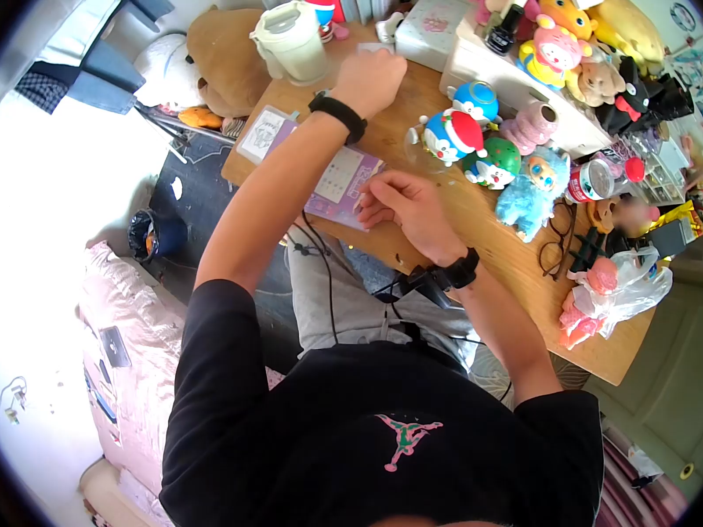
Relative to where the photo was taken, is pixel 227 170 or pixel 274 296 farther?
pixel 274 296

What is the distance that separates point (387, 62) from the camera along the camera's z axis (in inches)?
10.95

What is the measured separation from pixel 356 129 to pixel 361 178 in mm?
91

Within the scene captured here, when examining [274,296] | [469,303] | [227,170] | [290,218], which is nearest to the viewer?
[290,218]

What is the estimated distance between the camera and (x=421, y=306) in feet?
1.929

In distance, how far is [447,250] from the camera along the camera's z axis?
325mm

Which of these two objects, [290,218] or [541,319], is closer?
[290,218]

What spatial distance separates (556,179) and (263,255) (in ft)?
1.341

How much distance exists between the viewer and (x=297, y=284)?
2.071ft

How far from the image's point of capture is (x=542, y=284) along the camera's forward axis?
377mm

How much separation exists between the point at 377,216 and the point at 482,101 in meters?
0.214

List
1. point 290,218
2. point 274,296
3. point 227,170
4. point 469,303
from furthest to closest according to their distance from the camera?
point 274,296 → point 227,170 → point 469,303 → point 290,218

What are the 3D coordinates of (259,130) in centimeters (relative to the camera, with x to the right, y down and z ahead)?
(-16.4, -23.3, 41.6)

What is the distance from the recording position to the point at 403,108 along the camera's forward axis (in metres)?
0.386

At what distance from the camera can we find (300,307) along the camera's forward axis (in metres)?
0.622

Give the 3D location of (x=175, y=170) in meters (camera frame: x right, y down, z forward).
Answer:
(-0.979, -0.496, 1.197)

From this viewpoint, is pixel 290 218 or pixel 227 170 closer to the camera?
pixel 290 218

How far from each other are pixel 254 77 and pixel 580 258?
0.782m

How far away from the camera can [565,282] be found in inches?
14.26

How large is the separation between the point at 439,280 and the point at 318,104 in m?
0.275

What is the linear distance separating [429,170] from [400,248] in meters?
0.131

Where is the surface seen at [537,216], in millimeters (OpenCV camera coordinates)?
(280, -69, 336)

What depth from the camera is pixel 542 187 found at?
1.034ft
